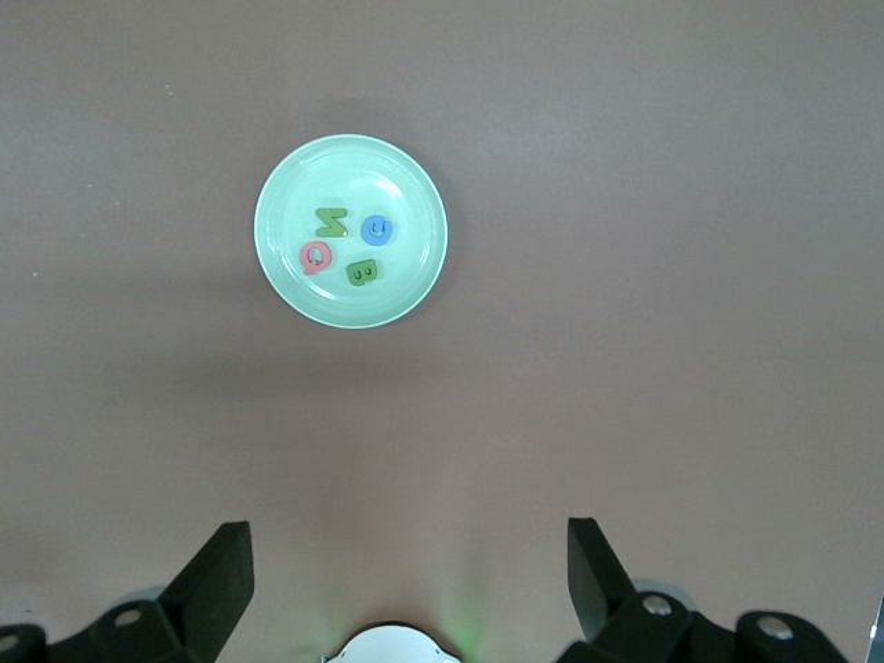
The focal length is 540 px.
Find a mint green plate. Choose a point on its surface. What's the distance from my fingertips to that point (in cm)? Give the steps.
Where the fingertips would meet: at (409, 528), depth ~ 16.4 cm
Mint green plate: at (351, 227), depth ~ 57.0 cm
Ahead = object depth - fingertip depth = 57.0 - 16.4 = 40.6 cm
Right of the fingertips ~ -8.9 cm
Down from the fingertips ~ -17.3 cm
Total distance = sqrt(ahead**2 + right**2 + down**2) = sqrt(40.6**2 + (-8.9)**2 + (-17.3)**2) = 45.0 cm
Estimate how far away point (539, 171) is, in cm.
56.7
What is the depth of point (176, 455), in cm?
62.8
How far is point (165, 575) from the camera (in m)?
0.667
